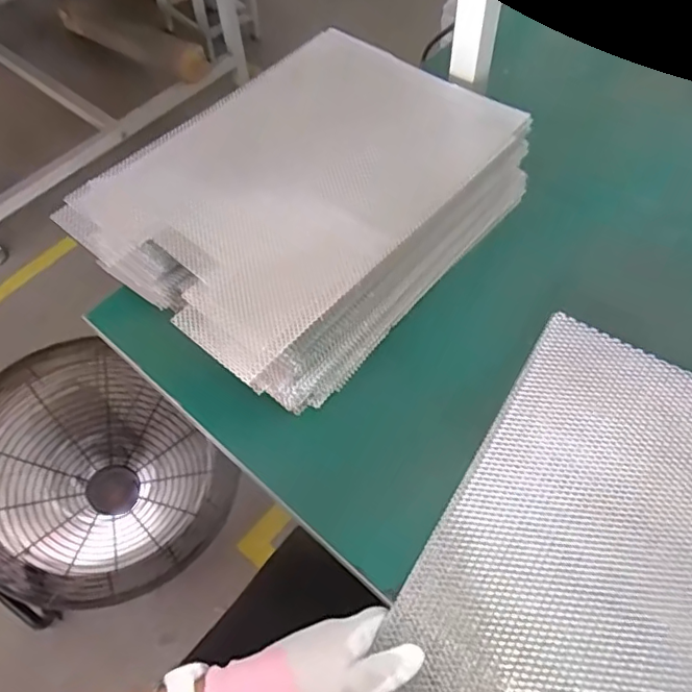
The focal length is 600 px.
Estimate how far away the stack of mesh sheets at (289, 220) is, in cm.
56.8
